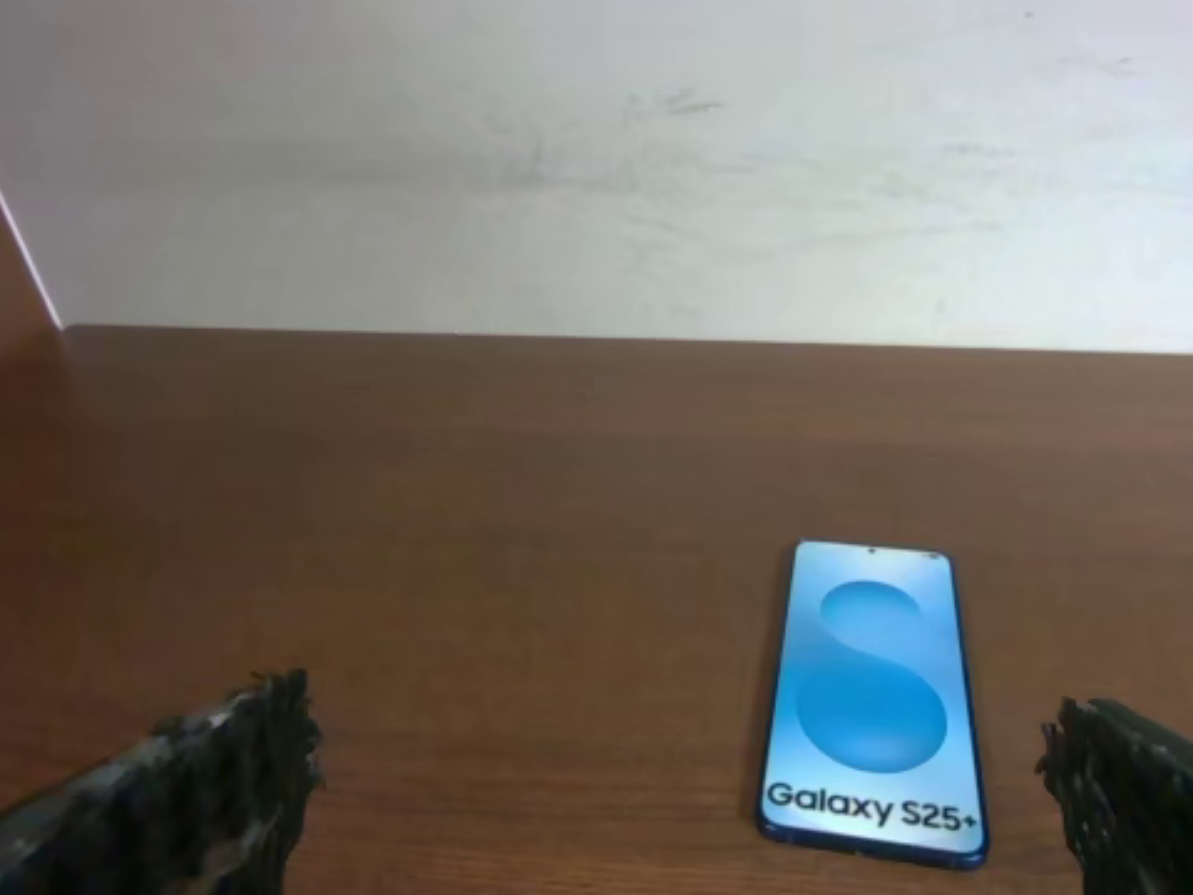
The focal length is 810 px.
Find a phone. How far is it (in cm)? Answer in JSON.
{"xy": [871, 766], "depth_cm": 28.5}
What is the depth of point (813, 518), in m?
0.427
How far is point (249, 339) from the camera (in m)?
0.645
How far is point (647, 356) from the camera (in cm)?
60.5
